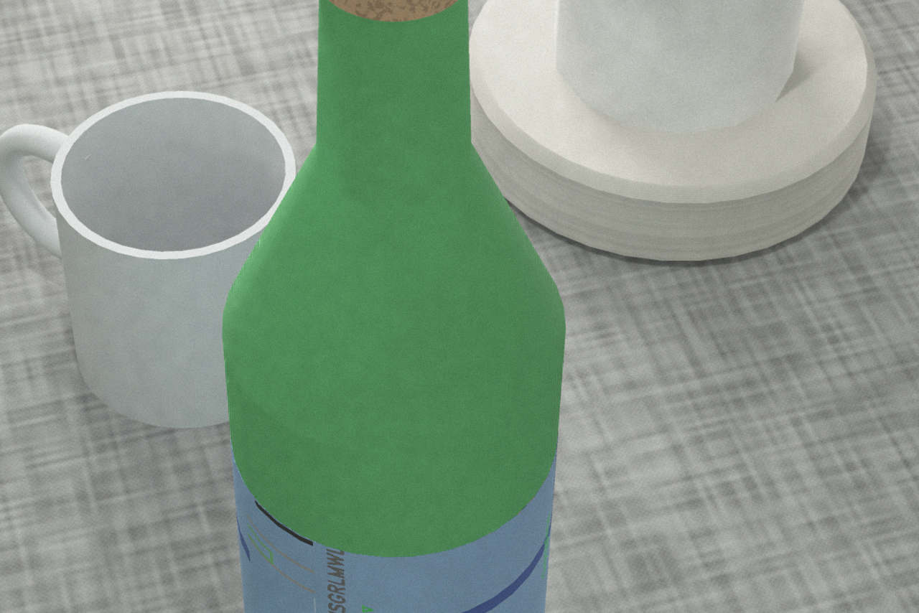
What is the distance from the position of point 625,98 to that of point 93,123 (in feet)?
0.586

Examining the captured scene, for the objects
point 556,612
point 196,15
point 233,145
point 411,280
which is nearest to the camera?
point 411,280

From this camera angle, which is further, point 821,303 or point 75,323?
point 821,303

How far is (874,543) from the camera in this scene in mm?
710

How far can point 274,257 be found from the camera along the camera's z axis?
49.0 centimetres

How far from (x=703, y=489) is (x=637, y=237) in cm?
9.9

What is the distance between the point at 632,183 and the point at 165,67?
0.192 meters

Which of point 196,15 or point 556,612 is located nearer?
point 556,612

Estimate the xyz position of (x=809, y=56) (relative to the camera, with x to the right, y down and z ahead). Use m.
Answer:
(0.122, -0.087, 0.811)

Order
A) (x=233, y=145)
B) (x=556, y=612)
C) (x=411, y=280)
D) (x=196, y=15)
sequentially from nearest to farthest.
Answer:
(x=411, y=280), (x=556, y=612), (x=233, y=145), (x=196, y=15)

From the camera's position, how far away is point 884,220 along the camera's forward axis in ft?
2.645

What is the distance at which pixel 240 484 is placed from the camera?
21.02 inches

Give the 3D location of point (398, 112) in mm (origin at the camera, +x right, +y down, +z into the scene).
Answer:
(-12, -38, 451)

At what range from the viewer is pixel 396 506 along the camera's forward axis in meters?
0.503

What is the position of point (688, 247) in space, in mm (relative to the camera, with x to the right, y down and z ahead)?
(77, -20, 781)

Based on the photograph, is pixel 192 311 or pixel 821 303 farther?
pixel 821 303

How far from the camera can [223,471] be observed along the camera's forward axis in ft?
2.376

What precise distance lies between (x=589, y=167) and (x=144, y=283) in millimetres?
163

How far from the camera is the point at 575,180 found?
772mm

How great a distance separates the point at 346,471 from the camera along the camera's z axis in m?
0.496

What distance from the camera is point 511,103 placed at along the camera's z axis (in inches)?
31.18

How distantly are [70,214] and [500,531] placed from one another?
224 millimetres

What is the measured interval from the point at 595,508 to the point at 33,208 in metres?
0.208
